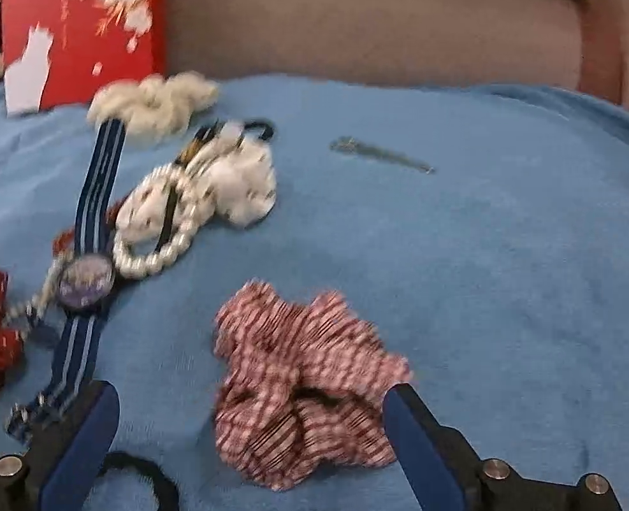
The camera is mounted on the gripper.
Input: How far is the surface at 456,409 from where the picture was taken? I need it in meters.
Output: 0.16 m.
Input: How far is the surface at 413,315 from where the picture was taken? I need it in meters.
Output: 0.19 m.
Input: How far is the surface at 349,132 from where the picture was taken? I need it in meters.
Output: 0.32 m.
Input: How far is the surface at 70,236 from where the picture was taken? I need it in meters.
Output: 0.23 m.
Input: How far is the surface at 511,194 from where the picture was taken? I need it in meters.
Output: 0.27 m.
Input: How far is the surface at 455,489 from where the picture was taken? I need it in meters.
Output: 0.07 m.
